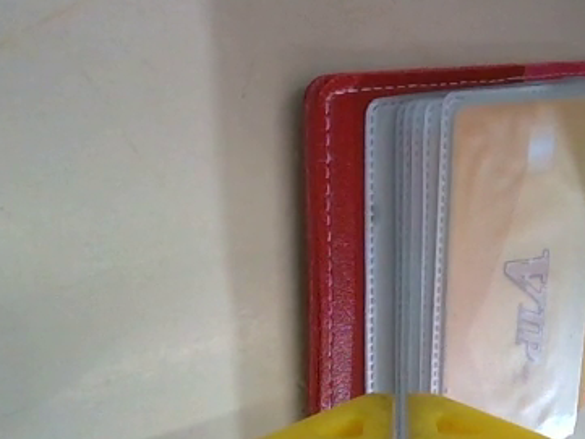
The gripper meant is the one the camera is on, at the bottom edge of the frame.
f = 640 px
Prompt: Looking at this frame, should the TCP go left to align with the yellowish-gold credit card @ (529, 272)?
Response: no

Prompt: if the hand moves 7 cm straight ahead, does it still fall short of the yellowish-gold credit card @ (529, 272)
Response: no

